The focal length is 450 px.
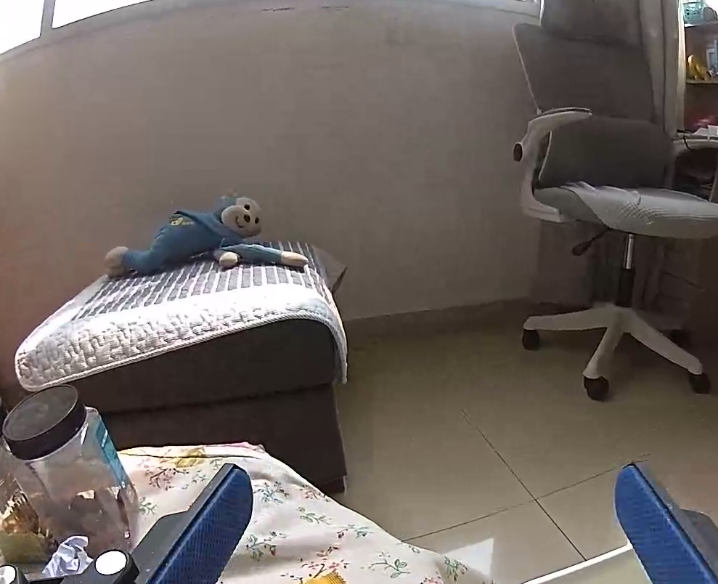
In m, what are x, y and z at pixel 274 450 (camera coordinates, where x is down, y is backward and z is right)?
(0.253, -0.694, -0.145)

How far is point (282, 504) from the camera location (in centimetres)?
42.4

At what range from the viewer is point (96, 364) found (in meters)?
0.585

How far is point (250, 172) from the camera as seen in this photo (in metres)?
1.156

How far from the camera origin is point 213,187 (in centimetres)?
114.4

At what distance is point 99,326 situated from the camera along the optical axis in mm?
618

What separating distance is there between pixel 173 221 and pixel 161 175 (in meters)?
0.302

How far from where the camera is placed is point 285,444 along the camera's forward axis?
27.37 inches

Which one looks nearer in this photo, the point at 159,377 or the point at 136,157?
the point at 159,377

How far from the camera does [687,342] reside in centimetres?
116.8

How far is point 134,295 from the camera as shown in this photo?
740mm

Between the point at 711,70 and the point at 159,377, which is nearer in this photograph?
the point at 159,377

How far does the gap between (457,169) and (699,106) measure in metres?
1.046

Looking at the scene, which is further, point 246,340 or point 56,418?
point 246,340

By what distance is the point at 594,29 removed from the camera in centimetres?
108.8

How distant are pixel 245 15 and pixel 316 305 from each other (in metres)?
0.891

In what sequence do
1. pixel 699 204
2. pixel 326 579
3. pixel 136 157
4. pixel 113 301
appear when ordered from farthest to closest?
pixel 136 157 > pixel 699 204 > pixel 113 301 > pixel 326 579

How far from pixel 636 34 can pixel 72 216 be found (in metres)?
1.799

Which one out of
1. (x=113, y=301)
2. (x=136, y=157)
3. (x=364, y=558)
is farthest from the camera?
(x=136, y=157)

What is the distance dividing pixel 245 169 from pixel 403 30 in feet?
1.905

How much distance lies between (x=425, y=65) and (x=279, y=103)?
41.9 cm

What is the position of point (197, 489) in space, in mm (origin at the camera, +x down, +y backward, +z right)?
(196, -414, -175)

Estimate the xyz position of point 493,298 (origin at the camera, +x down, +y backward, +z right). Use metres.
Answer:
(0.016, -1.419, 0.435)
